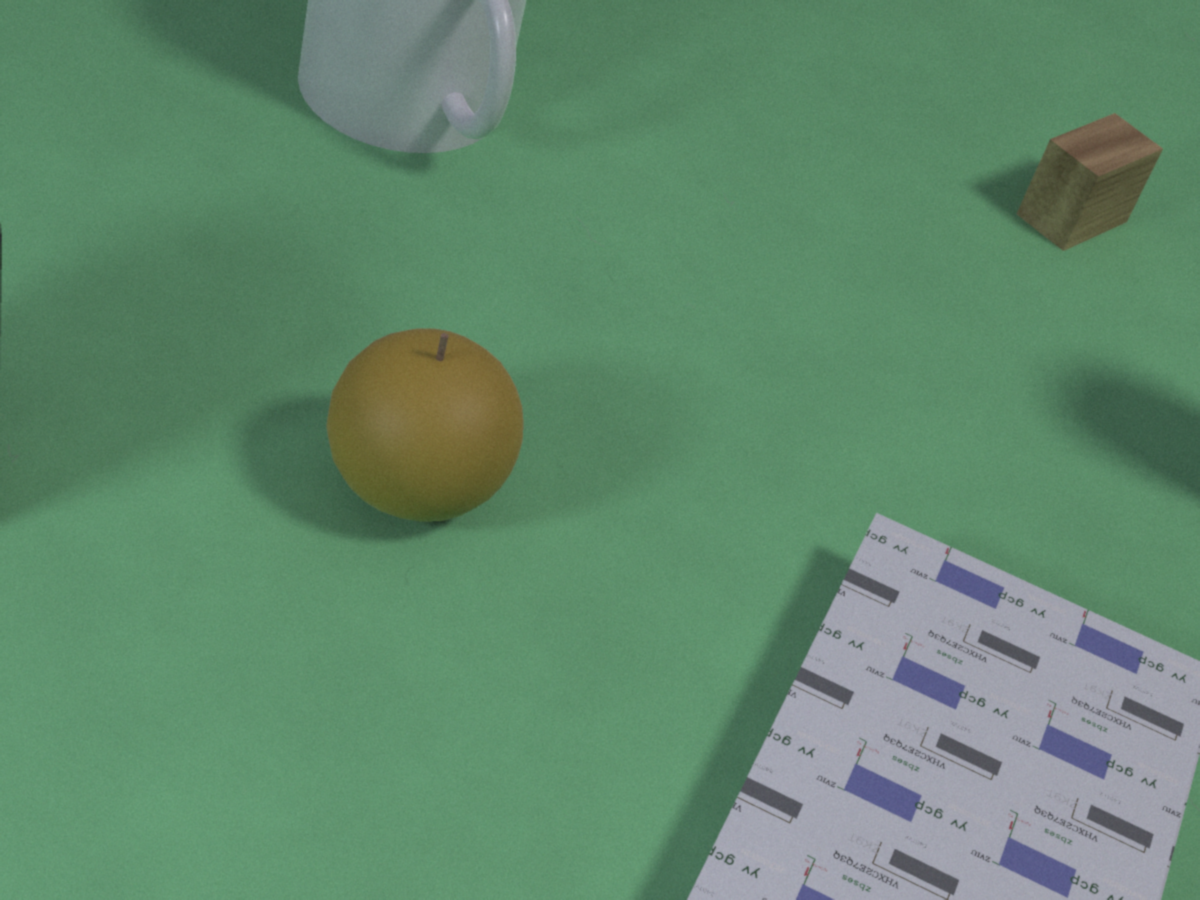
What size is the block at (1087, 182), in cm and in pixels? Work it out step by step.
Physical size ≈ 6.4 cm
Endpoints: (1056, 245), (1120, 117)
Apparent size = √((1120 − 1056)² + (245 − 117)²) = 143 px
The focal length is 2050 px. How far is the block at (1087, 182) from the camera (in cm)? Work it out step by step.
Depth = focal length × physical size / apparent size = 2050 × 6.4 / 143 = 91.7 cm
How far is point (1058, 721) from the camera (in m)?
0.663
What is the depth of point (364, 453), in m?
0.664
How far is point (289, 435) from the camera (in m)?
0.716
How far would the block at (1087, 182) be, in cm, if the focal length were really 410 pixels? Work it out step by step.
Depth = focal length × physical size / apparent size = 410 × 6.4 / 143 = 18.3 cm
